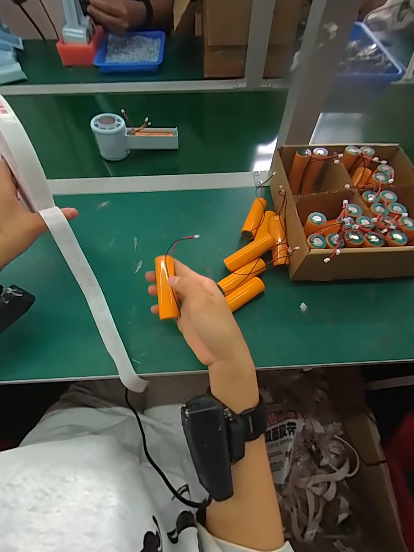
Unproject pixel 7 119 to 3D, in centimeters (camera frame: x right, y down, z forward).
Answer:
(-19.2, -15.1, 23.3)

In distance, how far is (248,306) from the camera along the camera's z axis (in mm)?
320

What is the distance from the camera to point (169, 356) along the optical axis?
0.958 feet

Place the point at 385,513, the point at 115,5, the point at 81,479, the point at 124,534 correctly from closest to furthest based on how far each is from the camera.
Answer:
the point at 124,534
the point at 81,479
the point at 385,513
the point at 115,5

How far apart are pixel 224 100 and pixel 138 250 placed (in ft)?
1.626

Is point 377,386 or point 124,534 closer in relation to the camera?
point 124,534

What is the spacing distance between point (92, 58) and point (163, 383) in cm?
81.3

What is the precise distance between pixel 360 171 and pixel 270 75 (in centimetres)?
41.3

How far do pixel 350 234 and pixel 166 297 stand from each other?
0.229 m

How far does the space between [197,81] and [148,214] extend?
449 millimetres

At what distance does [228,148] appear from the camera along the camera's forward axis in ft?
2.320

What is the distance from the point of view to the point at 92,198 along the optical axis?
41.3cm

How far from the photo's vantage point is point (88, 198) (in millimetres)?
412

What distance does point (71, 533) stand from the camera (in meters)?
0.154

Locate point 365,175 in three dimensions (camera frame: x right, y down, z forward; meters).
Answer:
(0.236, -0.150, 0.359)

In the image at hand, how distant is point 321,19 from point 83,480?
0.480 meters

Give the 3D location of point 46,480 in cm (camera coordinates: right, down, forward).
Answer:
(-12.0, 15.4, 18.1)

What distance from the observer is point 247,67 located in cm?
58.6

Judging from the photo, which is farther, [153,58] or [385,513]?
[153,58]

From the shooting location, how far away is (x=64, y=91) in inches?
23.43

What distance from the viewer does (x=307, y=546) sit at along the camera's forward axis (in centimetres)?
56.4

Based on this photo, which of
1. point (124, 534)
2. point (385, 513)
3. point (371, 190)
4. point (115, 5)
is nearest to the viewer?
point (124, 534)

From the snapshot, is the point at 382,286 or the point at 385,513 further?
the point at 385,513
